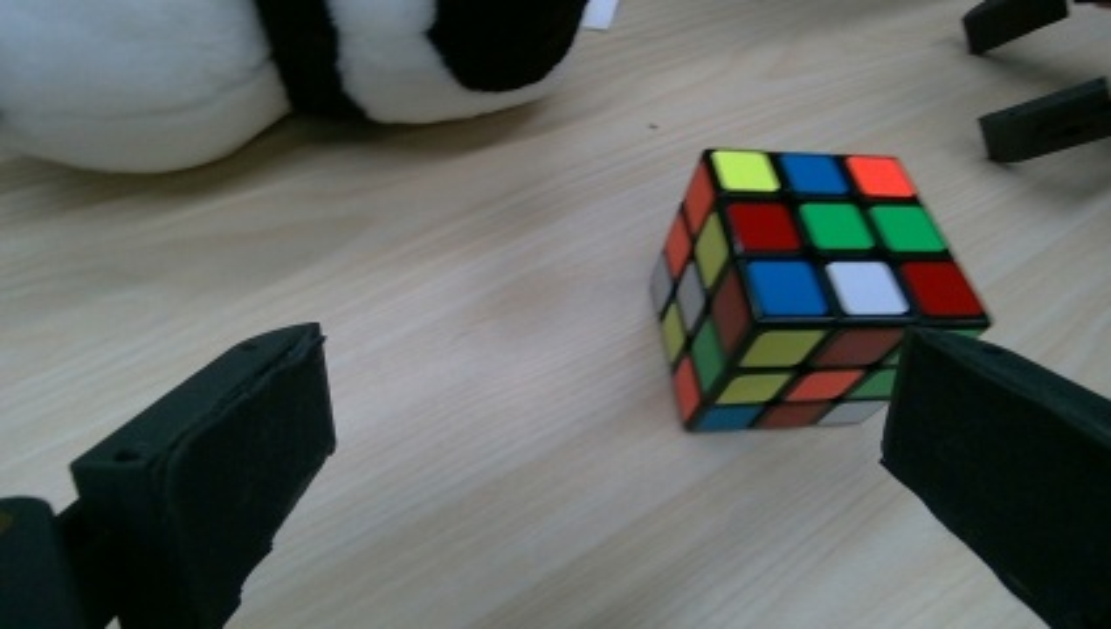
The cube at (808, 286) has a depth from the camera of 127 millimetres.
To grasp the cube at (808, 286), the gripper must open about 83 millimetres.
